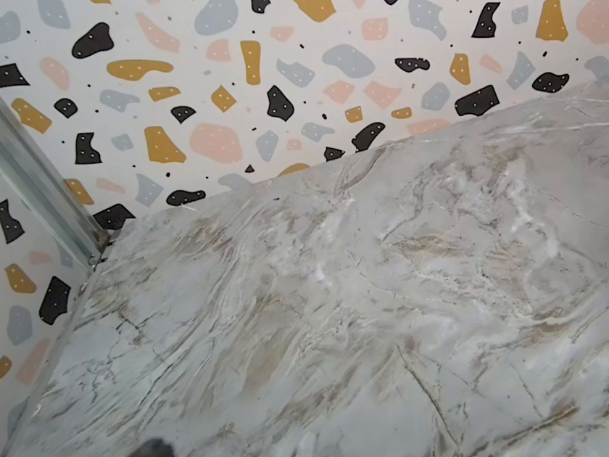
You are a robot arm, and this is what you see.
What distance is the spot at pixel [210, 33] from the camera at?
~560mm
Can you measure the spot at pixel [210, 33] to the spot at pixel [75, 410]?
~363mm
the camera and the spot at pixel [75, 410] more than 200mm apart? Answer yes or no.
yes
